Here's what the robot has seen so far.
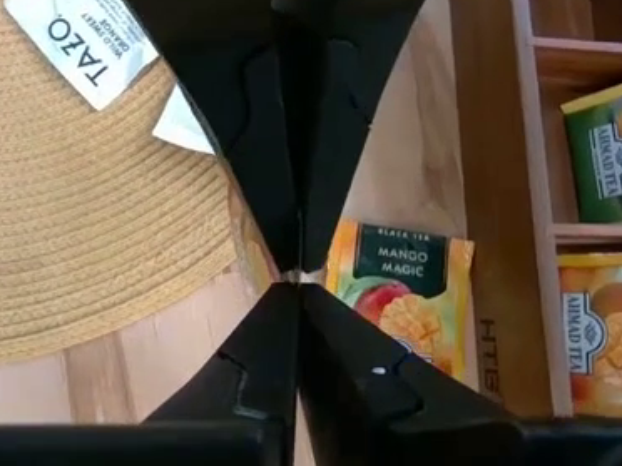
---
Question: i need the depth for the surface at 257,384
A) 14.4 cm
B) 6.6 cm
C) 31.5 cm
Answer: B) 6.6 cm

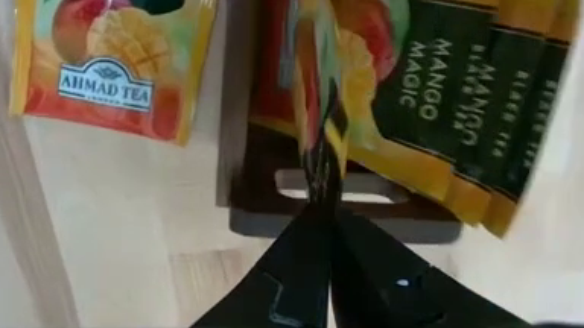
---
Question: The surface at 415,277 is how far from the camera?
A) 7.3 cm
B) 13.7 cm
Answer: A) 7.3 cm

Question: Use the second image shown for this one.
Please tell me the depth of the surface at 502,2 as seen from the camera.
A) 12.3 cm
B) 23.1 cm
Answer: A) 12.3 cm

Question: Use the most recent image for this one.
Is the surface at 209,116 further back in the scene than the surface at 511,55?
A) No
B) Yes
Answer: B) Yes

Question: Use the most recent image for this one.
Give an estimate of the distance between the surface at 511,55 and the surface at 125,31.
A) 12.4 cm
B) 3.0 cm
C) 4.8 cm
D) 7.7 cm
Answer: A) 12.4 cm

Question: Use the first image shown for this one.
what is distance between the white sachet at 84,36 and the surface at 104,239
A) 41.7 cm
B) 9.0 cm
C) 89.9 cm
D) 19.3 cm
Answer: B) 9.0 cm

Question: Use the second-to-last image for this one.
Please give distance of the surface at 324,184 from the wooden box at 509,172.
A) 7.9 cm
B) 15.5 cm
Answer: B) 15.5 cm

